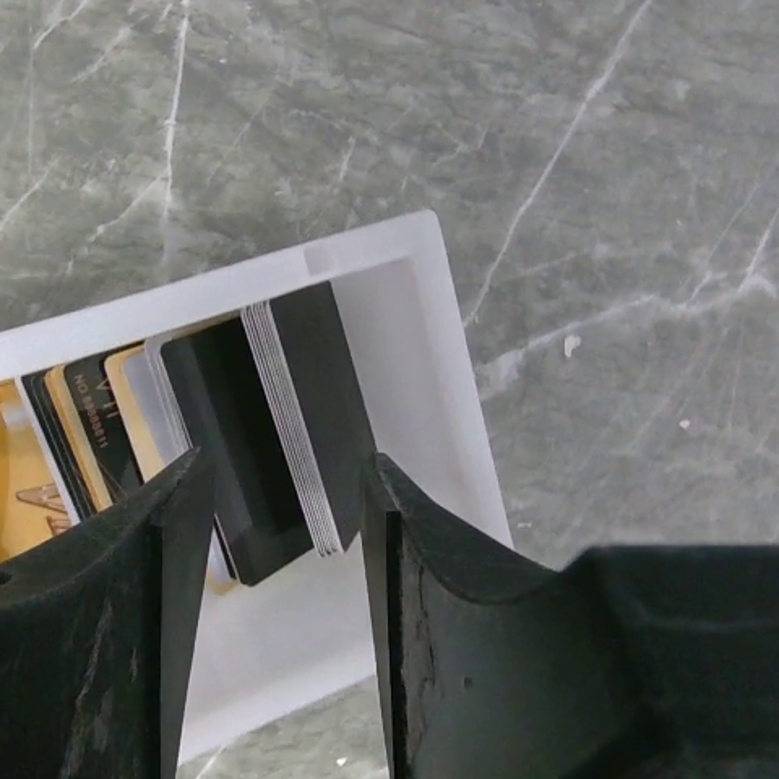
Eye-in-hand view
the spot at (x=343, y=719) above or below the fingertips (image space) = below
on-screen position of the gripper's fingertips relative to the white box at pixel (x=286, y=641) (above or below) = above
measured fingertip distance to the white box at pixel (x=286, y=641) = 7.2 centimeters
